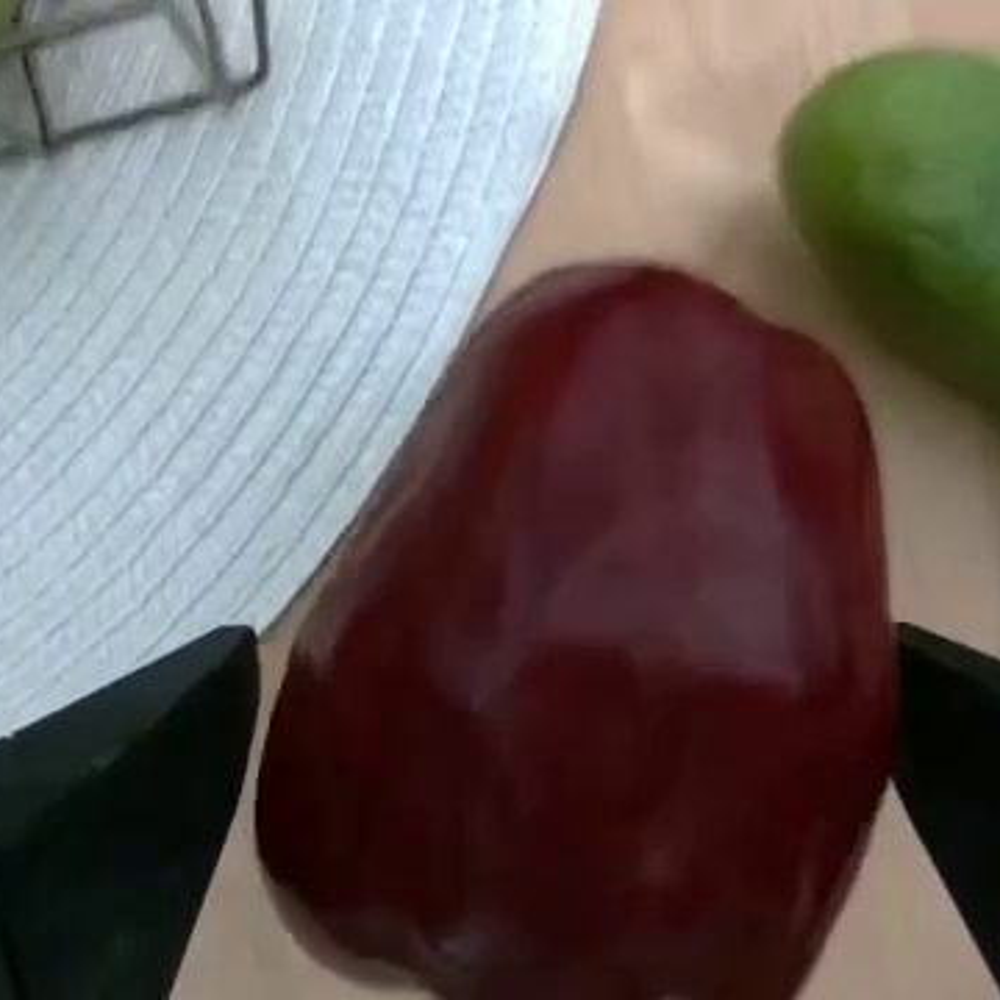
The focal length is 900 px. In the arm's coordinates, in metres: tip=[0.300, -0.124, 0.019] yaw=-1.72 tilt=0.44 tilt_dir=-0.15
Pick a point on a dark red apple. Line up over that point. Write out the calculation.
Dark red apple: pixel (584, 640)
Where the gripper would land: (559, 658)
Gap right in the image ≈ 0.000 m
Gap up in the image ≈ 0.004 m
Image right, in the arm's axes = (cos(yaw), sin(yaw)) = (cos(-1.72), sin(-1.72)) = (-0.149, -0.989)
Image up, in the arm's axes = (-sin(yaw), cos(yaw)) = (0.989, -0.149)
Move = gap right × image right + gap up × image up = 0.000 × (-0.149, -0.989) + 0.004 × (0.989, -0.149) = (0.004, -0.001) m
New position = tip + move = (0.300, -0.124) + (0.004, -0.001) = (0.304, -0.125) m
Length of the move = √(0.004² + (-0.001)²) = 0.004 m
Already lined up (within 0.02 m)? 0.004 < 0.02, so yes
